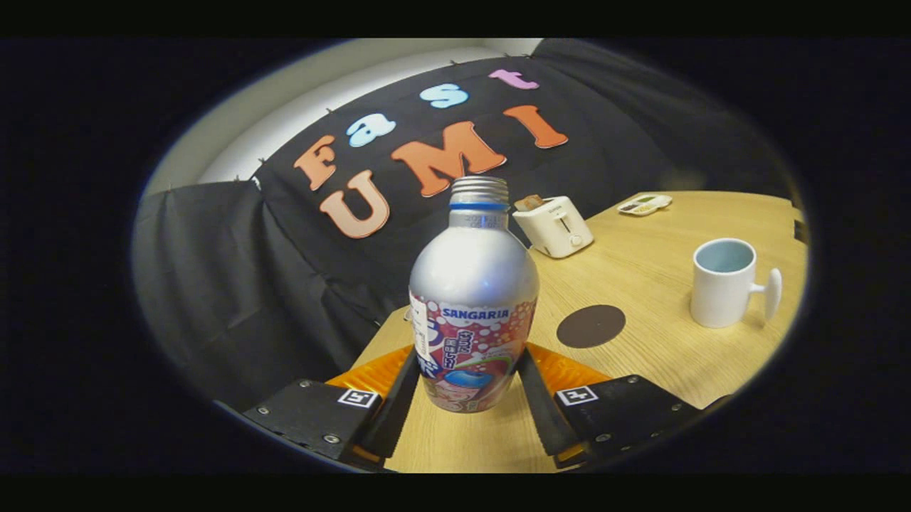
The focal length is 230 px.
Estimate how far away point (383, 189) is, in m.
0.852
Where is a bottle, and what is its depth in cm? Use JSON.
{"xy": [473, 306], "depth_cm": 9.2}
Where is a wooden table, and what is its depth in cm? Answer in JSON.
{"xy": [640, 263], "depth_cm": 30.0}
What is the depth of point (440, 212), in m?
0.867
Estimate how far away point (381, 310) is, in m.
1.061
